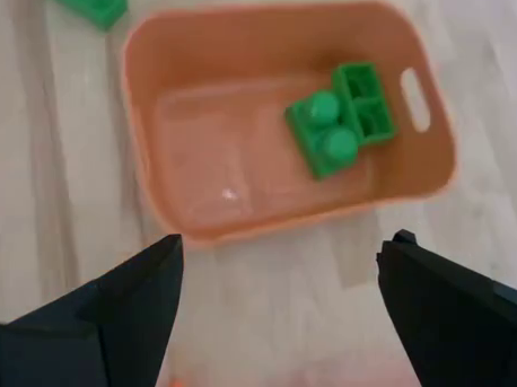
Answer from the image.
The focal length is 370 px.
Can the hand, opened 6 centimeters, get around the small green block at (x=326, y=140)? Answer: yes
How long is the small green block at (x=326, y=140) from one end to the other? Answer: 5.8 centimeters
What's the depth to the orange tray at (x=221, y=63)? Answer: 27.3 centimeters
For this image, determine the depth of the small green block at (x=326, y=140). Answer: 26.7 centimeters
